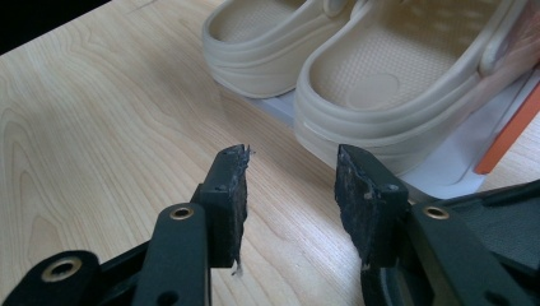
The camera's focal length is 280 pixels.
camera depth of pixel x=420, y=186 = 0.163 meters
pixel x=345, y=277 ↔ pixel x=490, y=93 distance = 0.150 meters
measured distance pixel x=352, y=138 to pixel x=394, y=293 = 0.073 meters
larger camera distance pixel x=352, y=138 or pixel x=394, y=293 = Pixel x=352, y=138
